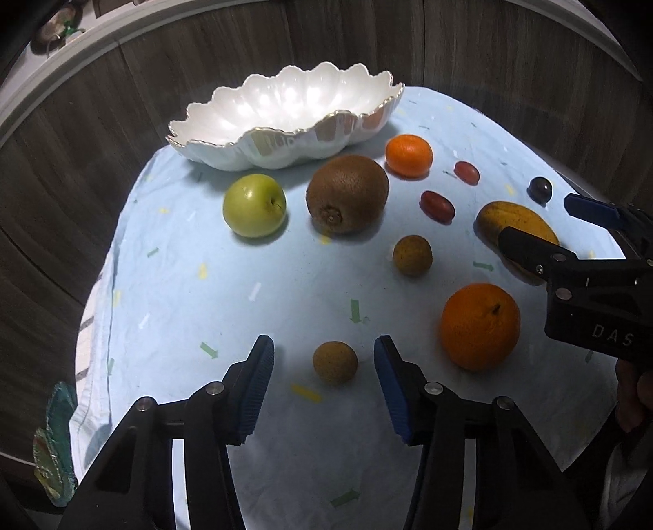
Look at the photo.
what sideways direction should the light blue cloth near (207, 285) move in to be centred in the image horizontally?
right

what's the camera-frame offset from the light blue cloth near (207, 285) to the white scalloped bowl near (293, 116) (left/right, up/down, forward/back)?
right: 40 millimetres, up: 243 millimetres and forward: 145 millimetres

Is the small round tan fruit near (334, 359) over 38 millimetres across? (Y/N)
N

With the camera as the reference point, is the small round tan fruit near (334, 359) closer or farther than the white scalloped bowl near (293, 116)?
closer

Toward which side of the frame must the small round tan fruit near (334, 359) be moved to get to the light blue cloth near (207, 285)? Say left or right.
left

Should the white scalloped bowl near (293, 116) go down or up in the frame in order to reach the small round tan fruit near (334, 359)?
down

